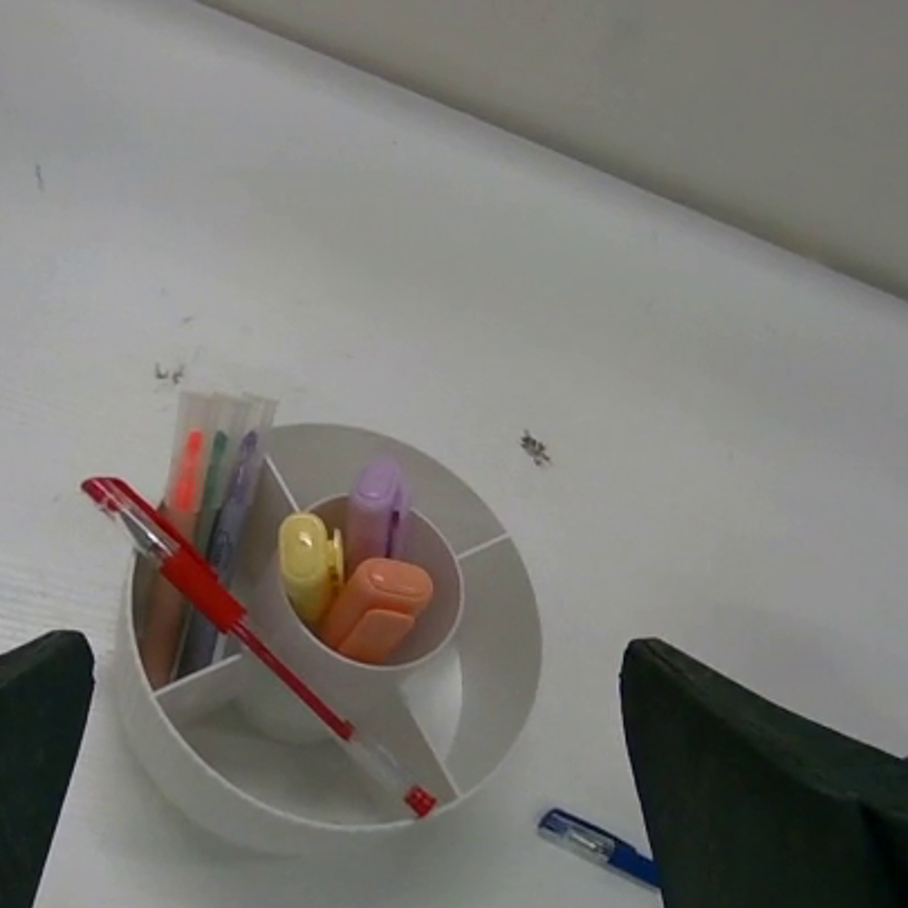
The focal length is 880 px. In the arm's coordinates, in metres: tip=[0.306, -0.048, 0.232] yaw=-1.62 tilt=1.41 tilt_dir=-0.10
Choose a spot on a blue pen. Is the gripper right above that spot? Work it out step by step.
Blue pen: pixel (568, 830)
Spot straight below the gripper: (167, 868)
Gap right in the picture ≈ 0.170 m
Gap up in the picture ≈ 0.027 m
Picture right, in the arm's axes = (cos(yaw), sin(yaw)) = (cos(-1.62), sin(-1.62)) = (-0.049, -0.999)
Picture up, in the arm's axes = (-sin(yaw), cos(yaw)) = (0.999, -0.049)
Move = gap right × picture right + gap up × picture up = 0.170 × (-0.049, -0.999) + 0.027 × (0.999, -0.049) = (0.019, -0.171) m
Goal = tip + move = (0.306, -0.048) + (0.019, -0.171) = (0.325, -0.219) m
Distance to move = √(0.019² + (-0.171)²) = 0.172 m
Lined up (within 0.02 m)? 0.172 ≥ 0.02, so no
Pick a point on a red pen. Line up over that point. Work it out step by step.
Red pen: pixel (184, 570)
Spot straight below the gripper: (167, 868)
Gap right in the picture ≈ -0.019 m
Gap up in the picture ≈ 0.071 m
Picture right, in the arm's axes = (cos(yaw), sin(yaw)) = (cos(-1.62), sin(-1.62)) = (-0.049, -0.999)
Picture up, in the arm's axes = (-sin(yaw), cos(yaw)) = (0.999, -0.049)
Move = gap right × picture right + gap up × picture up = -0.019 × (-0.049, -0.999) + 0.071 × (0.999, -0.049) = (0.072, 0.016) m
Goal = tip + move = (0.306, -0.048) + (0.072, 0.016) = (0.378, -0.032) m
Distance to move = √(0.072² + 0.016²) = 0.074 m
Lined up before the move (within 0.02 m)? 0.074 ≥ 0.02, so no
